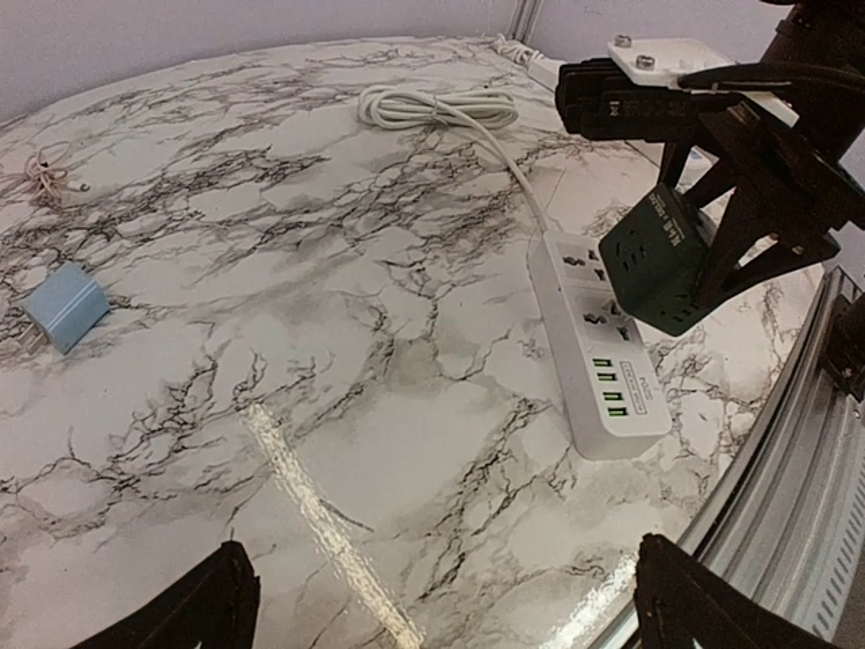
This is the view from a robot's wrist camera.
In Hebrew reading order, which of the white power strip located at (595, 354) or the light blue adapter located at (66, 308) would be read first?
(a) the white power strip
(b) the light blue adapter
a
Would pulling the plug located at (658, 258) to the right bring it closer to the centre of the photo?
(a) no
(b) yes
a
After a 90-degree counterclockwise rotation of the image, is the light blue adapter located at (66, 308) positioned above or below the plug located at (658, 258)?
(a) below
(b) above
a
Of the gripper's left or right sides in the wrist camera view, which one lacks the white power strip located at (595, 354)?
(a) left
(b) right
a
